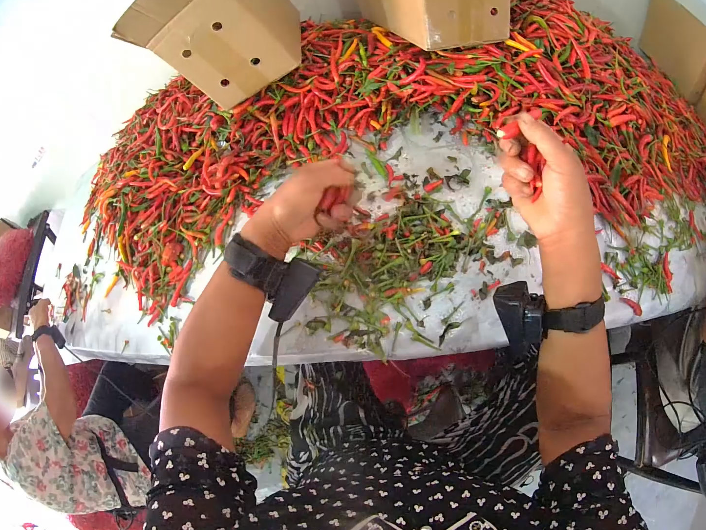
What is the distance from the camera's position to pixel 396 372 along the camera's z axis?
2.842 ft

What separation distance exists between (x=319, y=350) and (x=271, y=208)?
164 mm

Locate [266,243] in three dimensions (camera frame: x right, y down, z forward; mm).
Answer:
(-85, -21, 286)

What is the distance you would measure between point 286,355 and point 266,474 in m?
0.96

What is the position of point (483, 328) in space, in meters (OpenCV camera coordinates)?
(0.143, 0.068, 0.300)

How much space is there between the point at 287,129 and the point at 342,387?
454 millimetres

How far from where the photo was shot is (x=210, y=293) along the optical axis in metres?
0.26

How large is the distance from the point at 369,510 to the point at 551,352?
0.22 m

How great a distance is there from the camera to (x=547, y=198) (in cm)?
19.5

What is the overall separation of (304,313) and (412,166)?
24.5 cm

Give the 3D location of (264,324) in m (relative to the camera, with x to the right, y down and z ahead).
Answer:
(-0.109, 0.073, 0.355)

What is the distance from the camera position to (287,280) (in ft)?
1.01

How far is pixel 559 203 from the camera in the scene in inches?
7.35

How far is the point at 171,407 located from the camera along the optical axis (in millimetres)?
219

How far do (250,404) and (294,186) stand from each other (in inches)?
40.00

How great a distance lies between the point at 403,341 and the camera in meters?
0.32

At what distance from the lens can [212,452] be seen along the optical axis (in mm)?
187

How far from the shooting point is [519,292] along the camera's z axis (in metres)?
0.23
